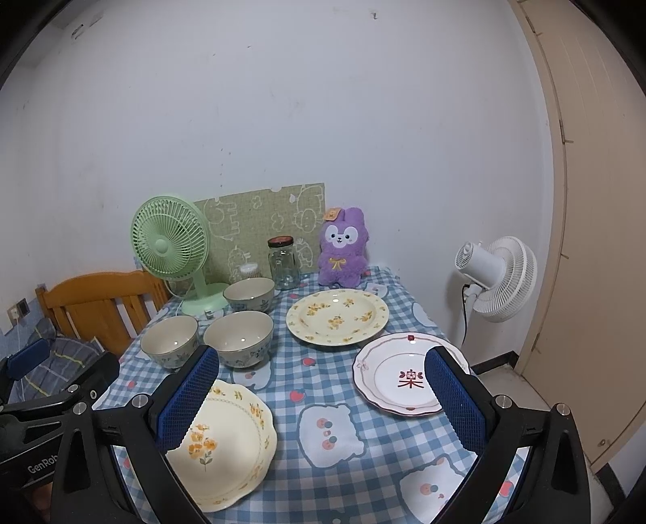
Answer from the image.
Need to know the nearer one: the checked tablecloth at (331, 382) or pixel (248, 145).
checked tablecloth at (331, 382)
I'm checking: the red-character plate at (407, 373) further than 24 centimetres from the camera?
Yep.
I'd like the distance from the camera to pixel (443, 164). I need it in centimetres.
68.5
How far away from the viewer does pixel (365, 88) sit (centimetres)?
57.8
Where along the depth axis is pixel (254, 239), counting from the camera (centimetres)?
72.5
